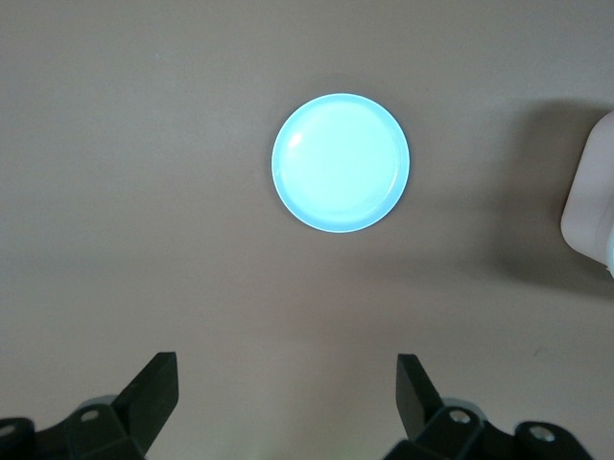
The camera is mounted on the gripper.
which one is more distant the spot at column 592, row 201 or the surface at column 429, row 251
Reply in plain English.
The surface at column 429, row 251 is the farther one.
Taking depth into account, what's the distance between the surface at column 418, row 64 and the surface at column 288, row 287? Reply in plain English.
approx 36.0 centimeters
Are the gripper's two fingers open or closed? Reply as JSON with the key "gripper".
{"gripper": "open"}
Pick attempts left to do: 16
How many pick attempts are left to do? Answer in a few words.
16 pick attempts
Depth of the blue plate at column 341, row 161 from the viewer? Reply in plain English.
I'd estimate 51.2 centimeters.
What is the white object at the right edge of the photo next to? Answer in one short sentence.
The white object is next to a round light blue dish.
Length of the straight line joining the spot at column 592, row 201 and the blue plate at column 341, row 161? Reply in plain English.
About 30.9 centimeters, straight-line.
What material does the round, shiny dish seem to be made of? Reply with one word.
Plastic
